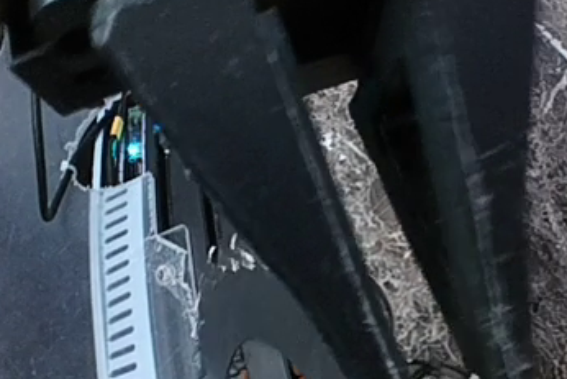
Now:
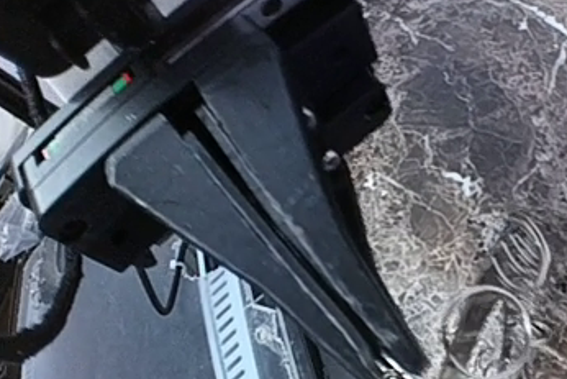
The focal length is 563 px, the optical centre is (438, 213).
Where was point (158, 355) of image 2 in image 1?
[21, 265]
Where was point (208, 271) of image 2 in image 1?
[105, 185]
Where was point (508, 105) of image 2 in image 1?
hidden
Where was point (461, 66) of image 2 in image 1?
hidden
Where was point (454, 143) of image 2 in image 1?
hidden
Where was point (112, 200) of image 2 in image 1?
moved
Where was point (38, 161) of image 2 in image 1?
moved
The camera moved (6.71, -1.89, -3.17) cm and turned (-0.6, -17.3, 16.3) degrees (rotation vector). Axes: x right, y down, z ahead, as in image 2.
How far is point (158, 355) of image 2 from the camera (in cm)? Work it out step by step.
Same point in image 1: (21, 265)
Lens distortion: too large to triangulate
Estimated depth ~ 39.7 cm
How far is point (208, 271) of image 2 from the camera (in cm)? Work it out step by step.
Same point in image 1: (105, 185)
Lens distortion: too large to triangulate
Estimated depth ~ 41.3 cm
